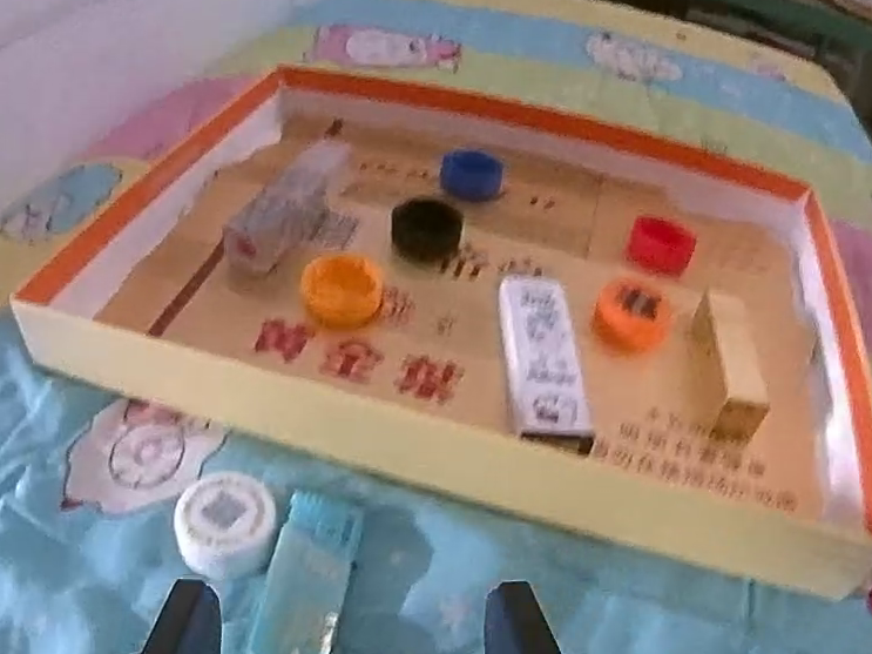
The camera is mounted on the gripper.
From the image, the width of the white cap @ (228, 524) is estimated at 0.030 metres.
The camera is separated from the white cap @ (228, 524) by 0.200 metres.
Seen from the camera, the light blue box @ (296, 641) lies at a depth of 0.178 metres.
